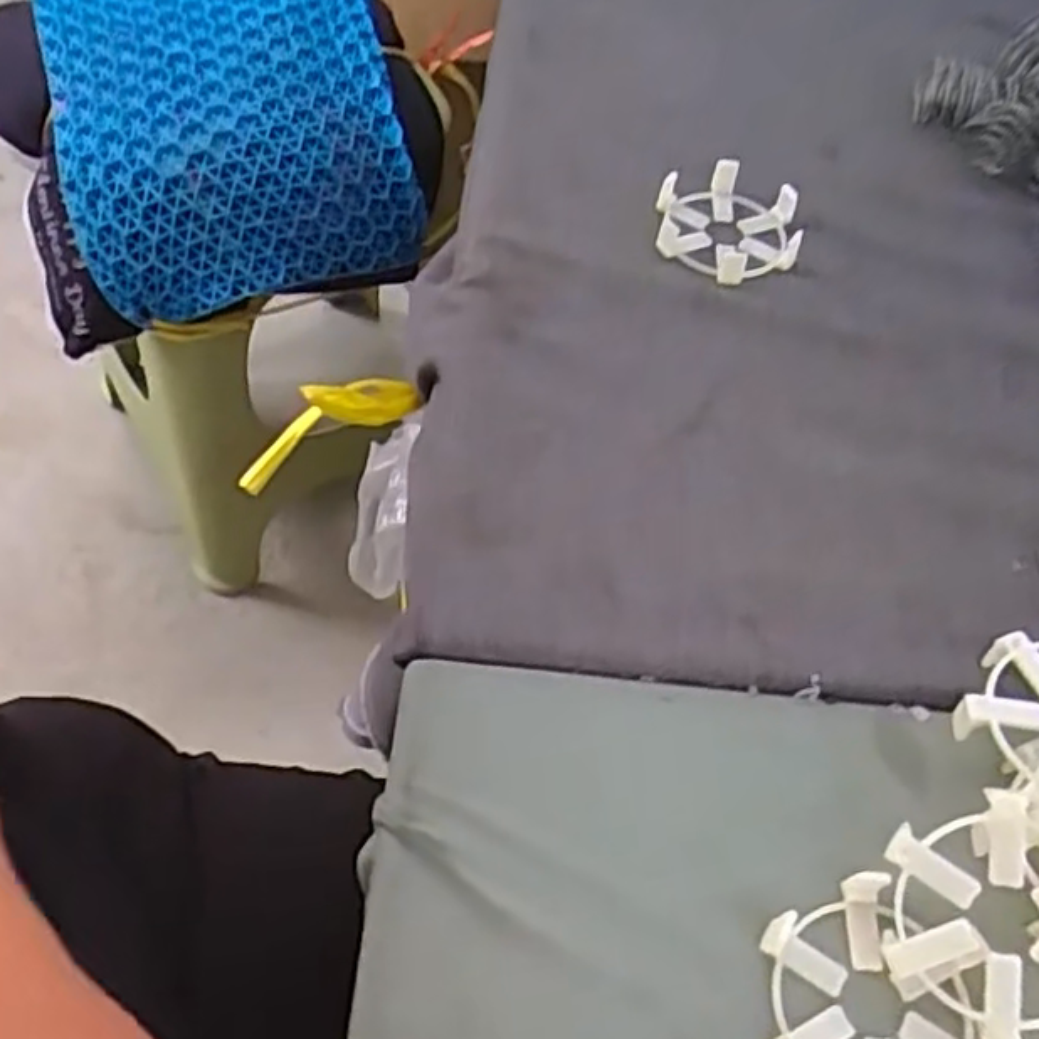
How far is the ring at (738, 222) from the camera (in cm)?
42.2
